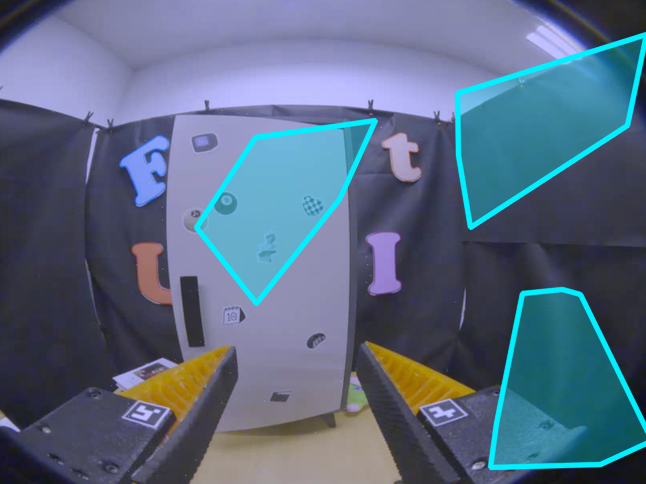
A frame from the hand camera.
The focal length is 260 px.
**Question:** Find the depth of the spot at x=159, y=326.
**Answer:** Looks like 0.888 metres.

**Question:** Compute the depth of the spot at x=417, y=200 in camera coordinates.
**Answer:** It's roughly 1.080 metres from the lens.

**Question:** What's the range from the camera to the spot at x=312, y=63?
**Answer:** Estimated at 1.117 metres.

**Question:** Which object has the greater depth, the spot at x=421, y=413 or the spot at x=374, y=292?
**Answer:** The spot at x=374, y=292, by depth.

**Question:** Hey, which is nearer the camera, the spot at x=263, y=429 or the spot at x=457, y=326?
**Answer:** That's the spot at x=263, y=429.

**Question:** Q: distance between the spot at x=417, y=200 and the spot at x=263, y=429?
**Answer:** They're about 1.187 metres apart.

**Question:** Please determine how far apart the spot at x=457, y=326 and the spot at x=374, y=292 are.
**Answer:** Somewhere around 0.514 metres.

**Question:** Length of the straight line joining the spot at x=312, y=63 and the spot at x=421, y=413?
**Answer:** That's roughly 1.633 metres.

